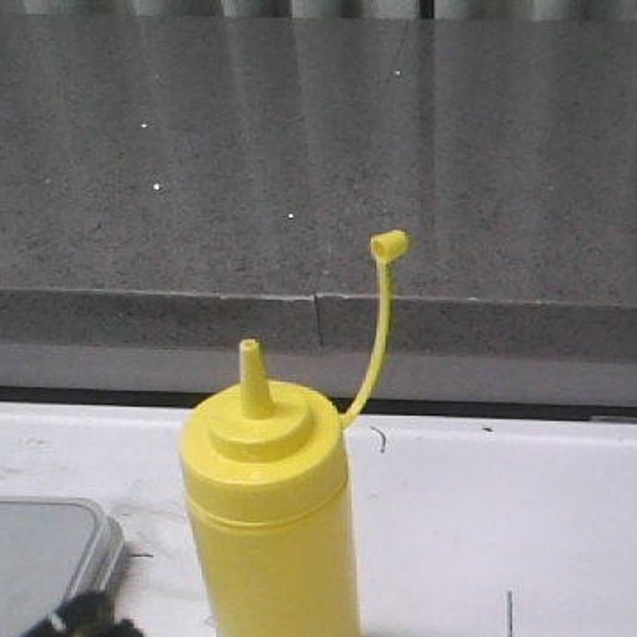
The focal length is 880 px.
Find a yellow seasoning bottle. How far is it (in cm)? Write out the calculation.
Pixel: (261, 445)
Opposite edges: (184, 473), (349, 489)
Size in the image = √((349 − 184)² + (489 − 473)²) = 166 px
Actual size ≈ 6.0 cm
Depth = focal length × actual size / size in the image = 880 × 6.0 / 166 = 31.8 cm
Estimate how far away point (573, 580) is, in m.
0.473
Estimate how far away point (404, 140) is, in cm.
72.6
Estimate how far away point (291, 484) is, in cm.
30.3
